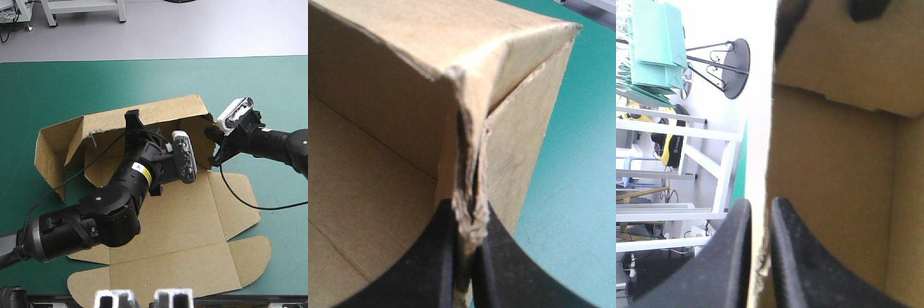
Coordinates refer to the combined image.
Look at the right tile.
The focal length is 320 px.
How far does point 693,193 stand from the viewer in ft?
9.796

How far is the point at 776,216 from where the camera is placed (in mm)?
102

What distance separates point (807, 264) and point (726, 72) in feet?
8.432

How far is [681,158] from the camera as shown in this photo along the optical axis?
2.976 metres

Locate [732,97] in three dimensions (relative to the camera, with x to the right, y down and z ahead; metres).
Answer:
(-0.291, -0.441, 2.432)

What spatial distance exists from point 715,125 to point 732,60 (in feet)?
1.867

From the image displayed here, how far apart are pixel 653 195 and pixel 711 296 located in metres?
3.753

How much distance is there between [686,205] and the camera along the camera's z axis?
292.5 centimetres

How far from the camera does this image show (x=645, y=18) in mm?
1822

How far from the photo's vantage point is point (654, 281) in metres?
2.144

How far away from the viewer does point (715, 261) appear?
77 millimetres

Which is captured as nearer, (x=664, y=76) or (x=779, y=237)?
(x=779, y=237)

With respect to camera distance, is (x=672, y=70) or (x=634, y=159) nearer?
(x=672, y=70)

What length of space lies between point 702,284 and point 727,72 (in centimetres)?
257.6

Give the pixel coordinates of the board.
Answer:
[847,173]

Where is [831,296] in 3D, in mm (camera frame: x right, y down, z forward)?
(12, 27, 63)

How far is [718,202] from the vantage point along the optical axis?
7.226 feet

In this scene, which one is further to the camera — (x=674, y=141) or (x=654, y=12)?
(x=674, y=141)
